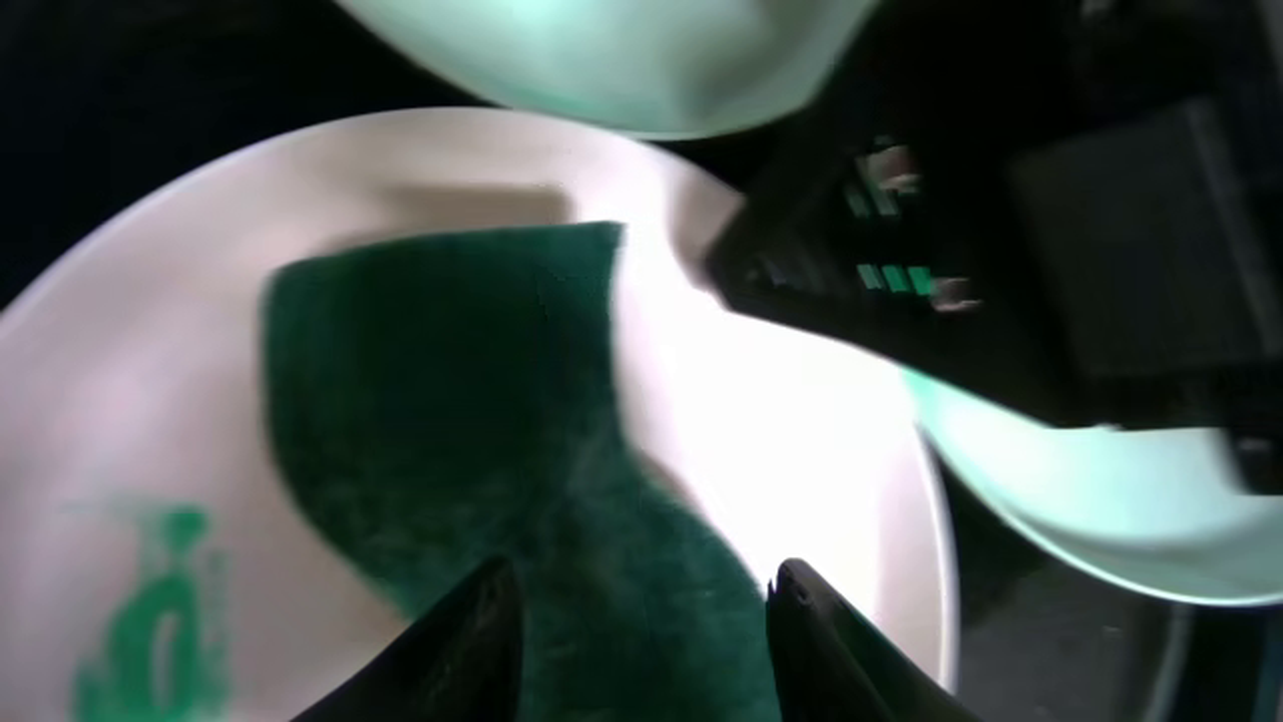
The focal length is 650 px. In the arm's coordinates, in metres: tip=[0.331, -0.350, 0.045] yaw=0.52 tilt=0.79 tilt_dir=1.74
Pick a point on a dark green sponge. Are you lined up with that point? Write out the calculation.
Dark green sponge: at (444, 402)
Spot straight below the gripper: (585, 581)
Error right in the picture ≈ -0.029 m
Error up in the picture ≈ 0.033 m
Picture right, in the arm's axes = (cos(yaw), sin(yaw)) = (cos(0.52), sin(0.52)) = (0.868, 0.497)
Picture up, in the arm's axes = (-sin(yaw), cos(yaw)) = (-0.497, 0.868)
Move = error right * picture right + error up * picture up = -0.029 * (0.868, 0.497) + 0.033 * (-0.497, 0.868) = (-0.042, 0.014) m
New position = tip + move = (0.331, -0.350) + (-0.042, 0.014) = (0.289, -0.336) m
Length of the move = sqrt((-0.042)^2 + 0.014^2) = 0.044 m
Lined up (within 0.02 m)? 0.044 >= 0.02, so no
